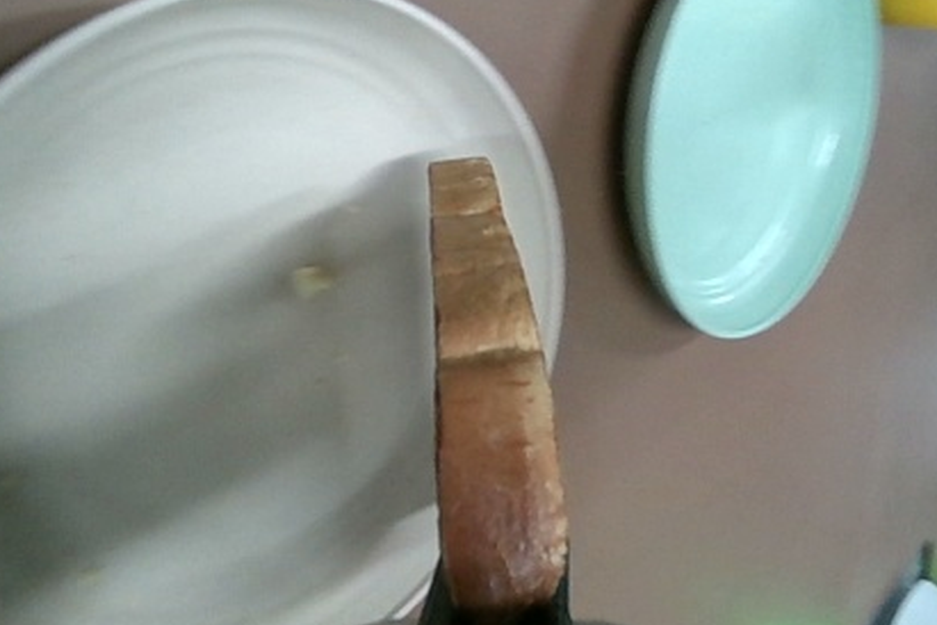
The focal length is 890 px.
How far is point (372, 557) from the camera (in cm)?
29.1
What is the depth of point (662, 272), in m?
0.365
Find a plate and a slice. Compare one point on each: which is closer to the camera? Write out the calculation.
Plate: at (99, 379), depth ≈ 21.5 cm
Slice: at (500, 402), depth ≈ 13.1 cm
Comparison: 13.1 < 21.5
Answer: slice
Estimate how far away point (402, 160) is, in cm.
27.4
